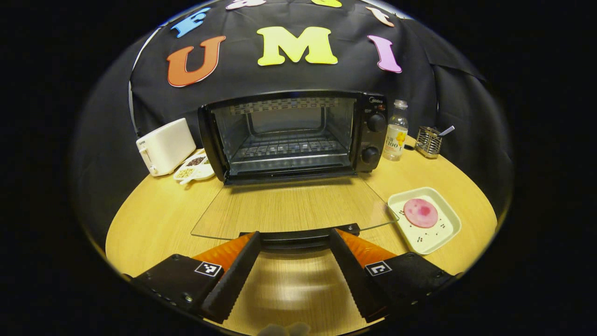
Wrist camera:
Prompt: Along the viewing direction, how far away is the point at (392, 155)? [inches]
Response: 12.6 inches

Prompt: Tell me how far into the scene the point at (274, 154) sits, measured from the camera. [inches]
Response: 11.7 inches

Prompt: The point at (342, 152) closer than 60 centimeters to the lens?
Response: yep

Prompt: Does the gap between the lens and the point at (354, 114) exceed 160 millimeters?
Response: yep

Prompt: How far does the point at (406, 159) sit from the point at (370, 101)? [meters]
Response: 0.252 meters

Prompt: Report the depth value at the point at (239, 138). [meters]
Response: 0.306 meters

